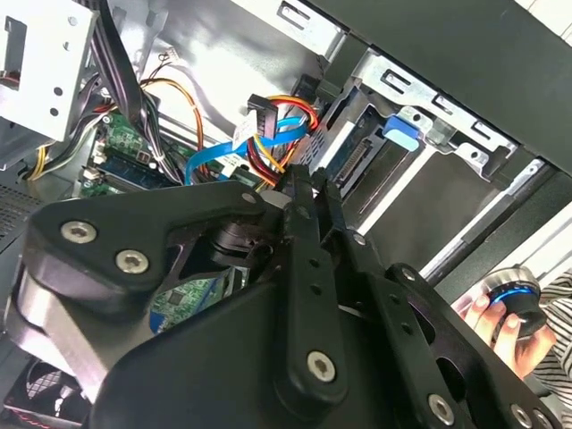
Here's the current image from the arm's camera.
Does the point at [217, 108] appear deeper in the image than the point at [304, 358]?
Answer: yep
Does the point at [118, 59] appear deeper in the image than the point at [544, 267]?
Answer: nope
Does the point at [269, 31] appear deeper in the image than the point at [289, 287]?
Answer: yep
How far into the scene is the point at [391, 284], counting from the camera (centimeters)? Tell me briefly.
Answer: Approximately 9.9 centimetres.
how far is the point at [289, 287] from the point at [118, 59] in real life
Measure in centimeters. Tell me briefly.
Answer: The distance is about 15.5 centimetres.
